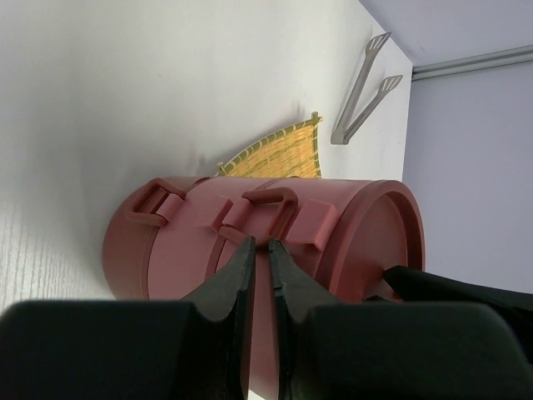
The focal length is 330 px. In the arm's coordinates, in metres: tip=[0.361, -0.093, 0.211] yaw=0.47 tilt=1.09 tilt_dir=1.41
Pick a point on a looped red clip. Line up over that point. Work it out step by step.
Looped red clip: pixel (268, 201)
Spot straight below the gripper: (258, 244)
Gap right in the image ≈ 0.022 m
Gap up in the image ≈ 0.019 m
Image right, in the arm's axes = (cos(yaw), sin(yaw)) = (cos(0.47), sin(0.47)) = (0.892, 0.453)
Image up, in the arm's axes = (-sin(yaw), cos(yaw)) = (-0.453, 0.892)
Move = gap right × image right + gap up × image up = 0.022 × (0.892, 0.453) + 0.019 × (-0.453, 0.892) = (0.011, 0.027) m
Target = tip + move = (0.361, -0.093) + (0.011, 0.027) = (0.372, -0.066) m
Distance to move = √(0.011² + 0.027²) = 0.029 m
Lined up before the move (within 0.02 m)? 0.029 ≥ 0.02, so no
